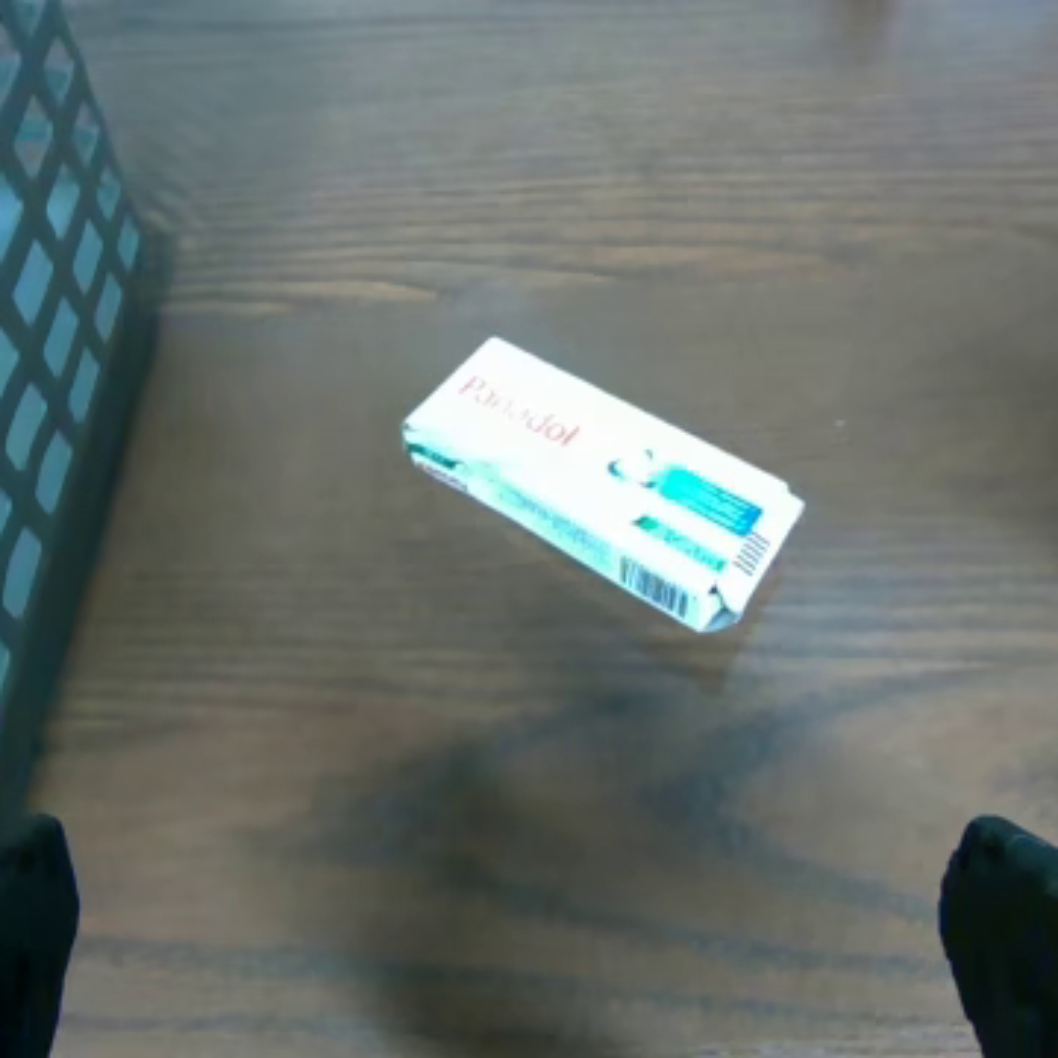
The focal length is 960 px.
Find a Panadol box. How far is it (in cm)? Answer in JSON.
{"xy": [627, 489], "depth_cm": 30.6}
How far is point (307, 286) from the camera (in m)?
0.402
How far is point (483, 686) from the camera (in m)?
0.300
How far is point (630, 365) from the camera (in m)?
0.365
